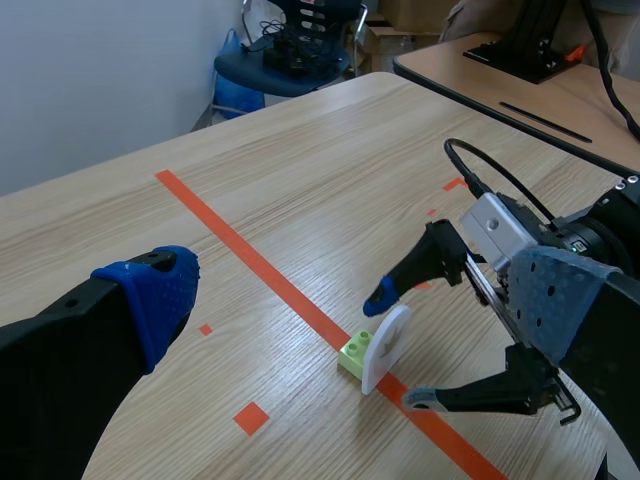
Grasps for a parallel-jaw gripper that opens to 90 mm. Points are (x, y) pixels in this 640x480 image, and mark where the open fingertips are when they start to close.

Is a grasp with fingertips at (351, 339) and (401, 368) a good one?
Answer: Yes

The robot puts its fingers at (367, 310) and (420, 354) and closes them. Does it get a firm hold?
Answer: Yes

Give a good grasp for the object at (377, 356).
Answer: [[358, 329], [414, 354]]

